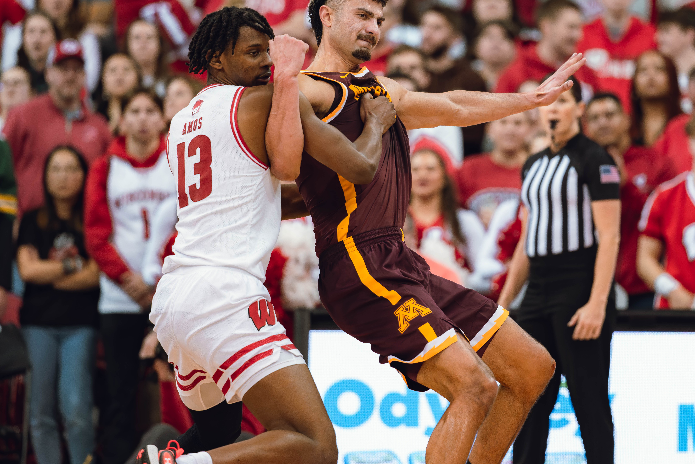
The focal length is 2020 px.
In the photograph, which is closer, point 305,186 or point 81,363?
point 305,186

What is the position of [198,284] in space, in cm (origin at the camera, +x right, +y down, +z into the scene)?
(-60, 21, 819)

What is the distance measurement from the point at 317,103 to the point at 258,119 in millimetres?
517

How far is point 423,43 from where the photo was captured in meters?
18.6

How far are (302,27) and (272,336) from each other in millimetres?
10366

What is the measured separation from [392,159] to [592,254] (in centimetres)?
235

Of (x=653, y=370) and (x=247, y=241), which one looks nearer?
(x=247, y=241)

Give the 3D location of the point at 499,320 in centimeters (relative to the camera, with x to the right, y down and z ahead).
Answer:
(68, 39, 907)

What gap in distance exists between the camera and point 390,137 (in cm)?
924

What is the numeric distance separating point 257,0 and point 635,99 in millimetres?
4377

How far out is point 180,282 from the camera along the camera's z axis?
327 inches

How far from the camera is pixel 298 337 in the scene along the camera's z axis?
1152 centimetres

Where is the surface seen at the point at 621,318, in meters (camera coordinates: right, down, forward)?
(1.57, 0.49, 11.60)

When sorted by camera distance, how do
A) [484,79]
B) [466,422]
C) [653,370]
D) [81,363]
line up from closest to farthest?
1. [466,422]
2. [653,370]
3. [81,363]
4. [484,79]

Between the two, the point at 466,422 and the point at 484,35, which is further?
the point at 484,35

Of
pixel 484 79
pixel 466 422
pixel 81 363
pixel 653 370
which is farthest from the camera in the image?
pixel 484 79

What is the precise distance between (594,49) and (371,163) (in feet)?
34.2

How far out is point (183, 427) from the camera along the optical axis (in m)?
12.5

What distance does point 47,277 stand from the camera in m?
14.2

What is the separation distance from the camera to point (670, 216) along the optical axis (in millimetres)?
14114

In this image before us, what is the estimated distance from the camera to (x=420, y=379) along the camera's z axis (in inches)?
338

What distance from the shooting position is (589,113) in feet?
47.5

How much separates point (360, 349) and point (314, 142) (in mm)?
3526
